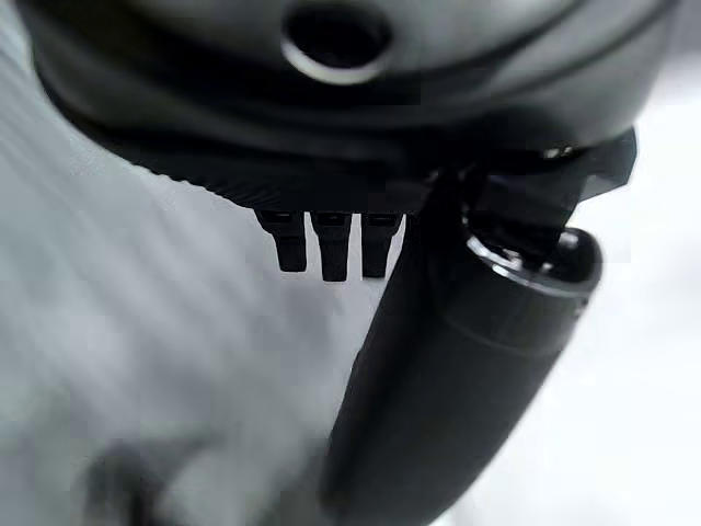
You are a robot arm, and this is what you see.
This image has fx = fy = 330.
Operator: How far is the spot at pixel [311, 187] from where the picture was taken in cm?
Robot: 7.0
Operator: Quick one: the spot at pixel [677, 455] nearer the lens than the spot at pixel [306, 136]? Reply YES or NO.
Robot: NO
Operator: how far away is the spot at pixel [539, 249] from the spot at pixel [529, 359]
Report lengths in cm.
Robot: 2.0
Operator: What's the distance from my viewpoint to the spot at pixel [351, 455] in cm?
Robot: 8.3
